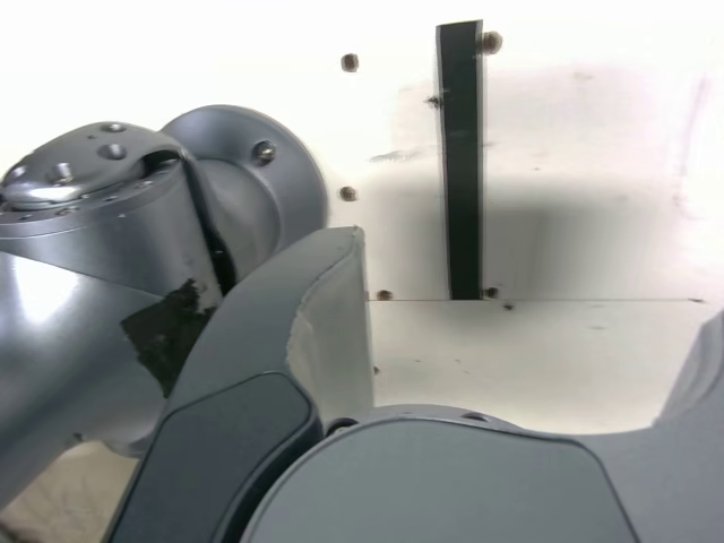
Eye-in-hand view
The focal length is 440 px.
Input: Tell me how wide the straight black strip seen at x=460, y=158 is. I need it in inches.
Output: 0.7
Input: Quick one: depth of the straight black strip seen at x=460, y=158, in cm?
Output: 22.4
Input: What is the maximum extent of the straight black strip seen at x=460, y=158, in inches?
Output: 5.8
